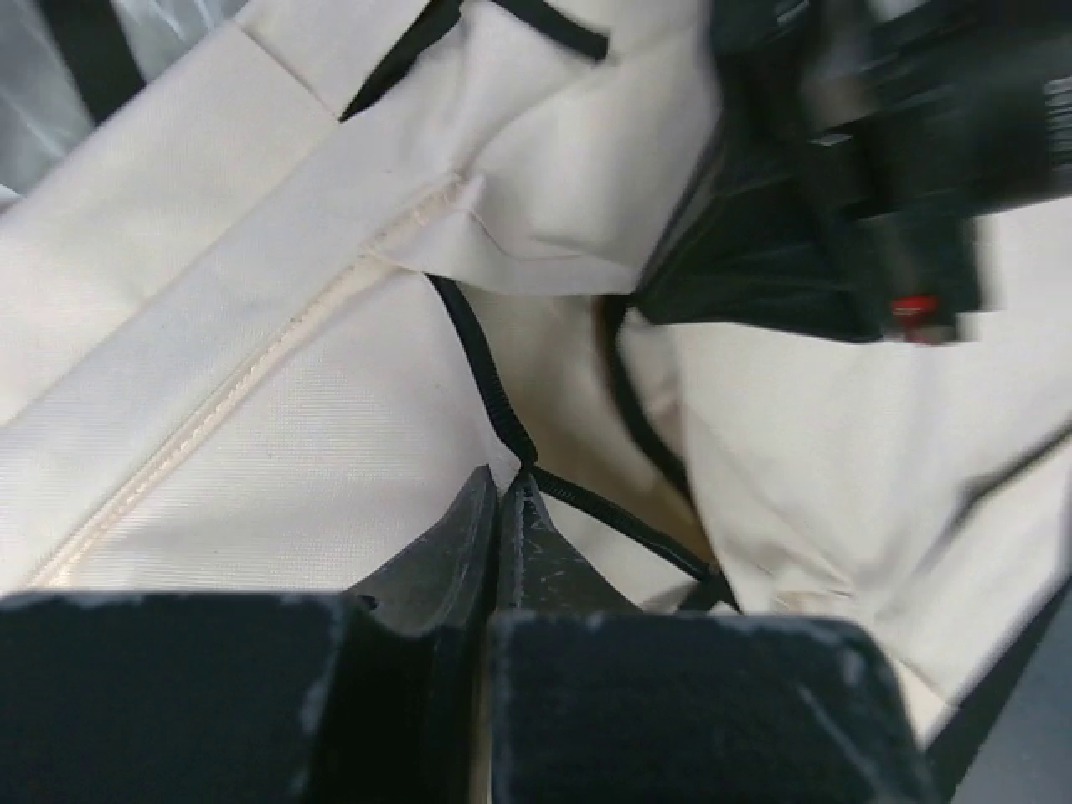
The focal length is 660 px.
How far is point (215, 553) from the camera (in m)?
0.200
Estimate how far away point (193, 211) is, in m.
0.201
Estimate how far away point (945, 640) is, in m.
0.278
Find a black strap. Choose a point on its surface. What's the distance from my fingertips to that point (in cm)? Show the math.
Where the fingertips would meet: pixel (507, 484), depth ≈ 14.9 cm
Black strap: pixel (87, 32), depth ≈ 25.9 cm
Ahead = object depth − fingertip depth = 25.9 − 14.9 = 11.0 cm
Right of the fingertips ≈ -17.2 cm
Down from the fingertips ≈ -16.7 cm
Total distance = √(ahead² + right² + down²) = √(11.0² + (-17.2)² + (-16.7)²) = 26.4 cm
